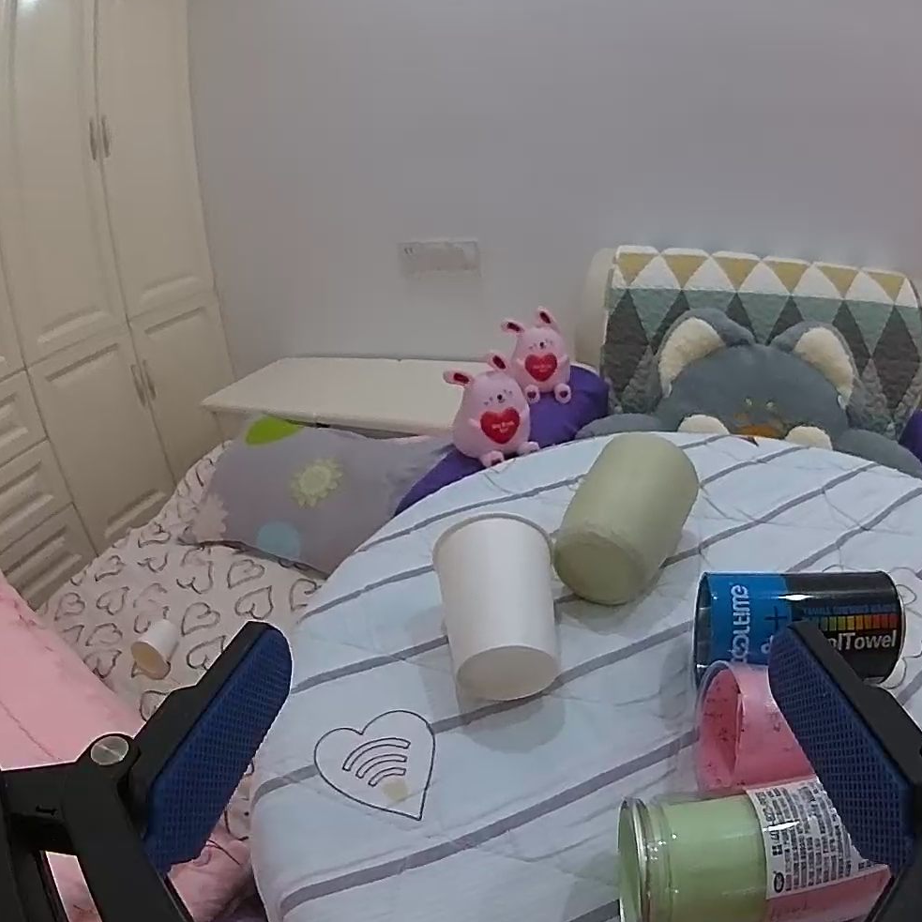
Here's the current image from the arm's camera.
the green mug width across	7.5 centimeters
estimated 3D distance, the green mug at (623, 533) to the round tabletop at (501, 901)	21.4 centimeters
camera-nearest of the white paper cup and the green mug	the white paper cup
